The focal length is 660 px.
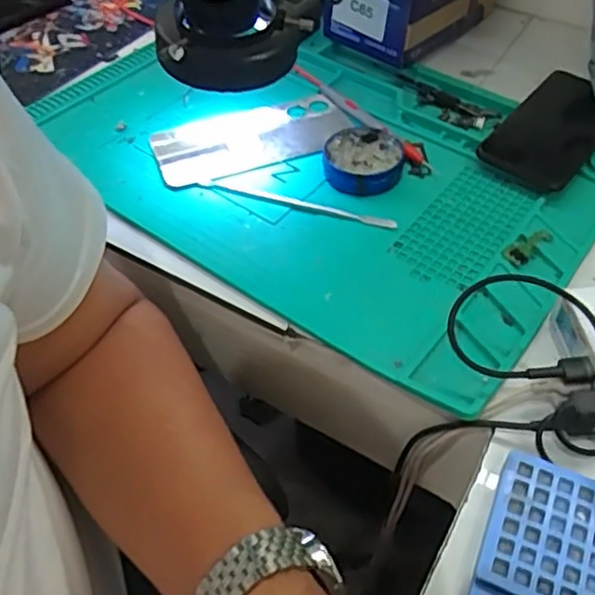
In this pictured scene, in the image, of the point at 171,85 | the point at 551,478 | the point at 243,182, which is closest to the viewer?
the point at 551,478

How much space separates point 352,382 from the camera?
1.376 ft

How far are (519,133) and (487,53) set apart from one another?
3.44 inches

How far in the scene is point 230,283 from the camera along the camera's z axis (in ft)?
1.45

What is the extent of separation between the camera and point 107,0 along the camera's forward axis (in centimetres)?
70.2

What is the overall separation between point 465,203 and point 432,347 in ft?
0.46

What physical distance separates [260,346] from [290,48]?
0.673ft

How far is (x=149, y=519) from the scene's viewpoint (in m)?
0.33

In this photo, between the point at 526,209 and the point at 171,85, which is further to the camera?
the point at 171,85

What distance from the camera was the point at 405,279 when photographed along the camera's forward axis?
44.1 cm

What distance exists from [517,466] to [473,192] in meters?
0.22

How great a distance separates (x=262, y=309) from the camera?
42.8cm

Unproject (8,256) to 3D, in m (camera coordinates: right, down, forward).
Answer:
(-0.107, -0.016, 0.253)

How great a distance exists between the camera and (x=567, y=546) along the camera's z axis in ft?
1.05

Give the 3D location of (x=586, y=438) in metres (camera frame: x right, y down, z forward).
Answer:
(0.159, 0.077, 0.358)

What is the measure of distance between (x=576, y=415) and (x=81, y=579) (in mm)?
270

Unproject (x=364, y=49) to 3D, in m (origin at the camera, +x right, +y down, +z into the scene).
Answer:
(0.063, -0.234, 0.600)

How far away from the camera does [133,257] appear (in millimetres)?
468

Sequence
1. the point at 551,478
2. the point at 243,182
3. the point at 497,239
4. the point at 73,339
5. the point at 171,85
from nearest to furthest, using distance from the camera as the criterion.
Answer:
the point at 551,478, the point at 73,339, the point at 497,239, the point at 243,182, the point at 171,85

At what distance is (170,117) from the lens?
0.56 m

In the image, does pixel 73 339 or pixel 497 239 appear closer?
pixel 73 339

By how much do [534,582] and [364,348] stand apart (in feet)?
0.49

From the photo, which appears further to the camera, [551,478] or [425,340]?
[425,340]
